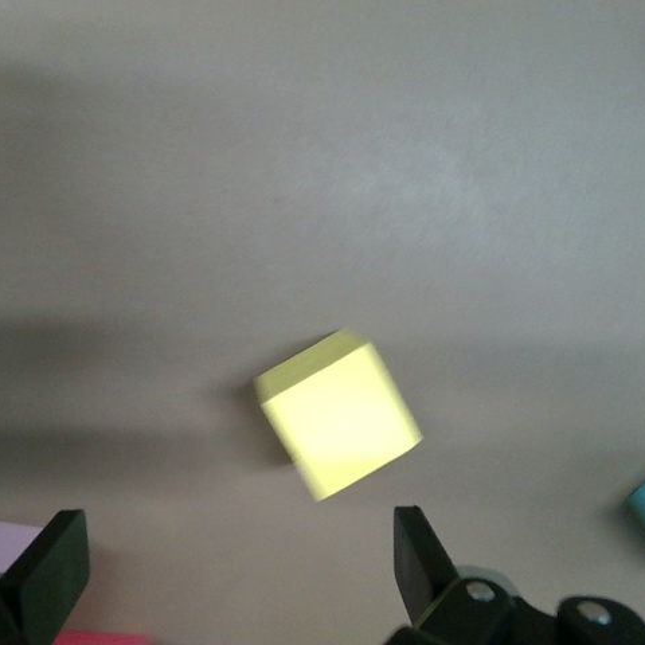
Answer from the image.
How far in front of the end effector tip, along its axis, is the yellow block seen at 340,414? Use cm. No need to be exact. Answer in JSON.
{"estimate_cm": 10}
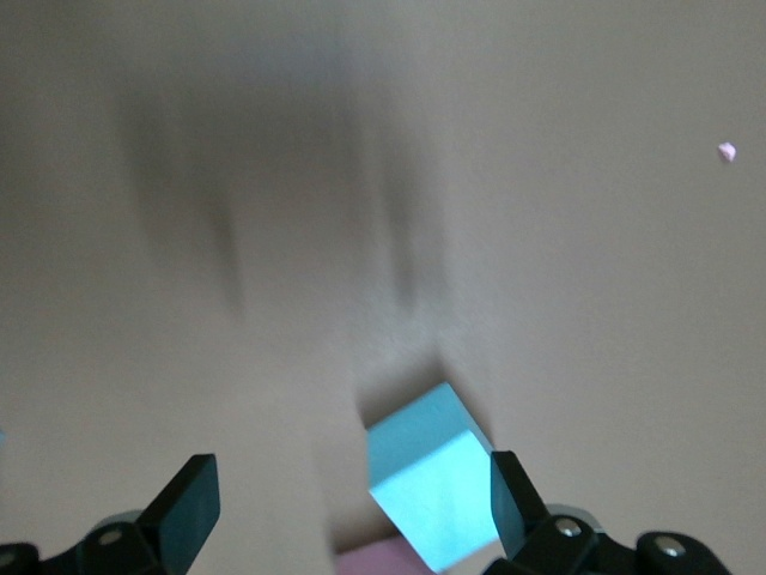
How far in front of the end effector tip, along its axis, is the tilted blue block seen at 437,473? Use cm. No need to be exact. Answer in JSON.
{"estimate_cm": 6}
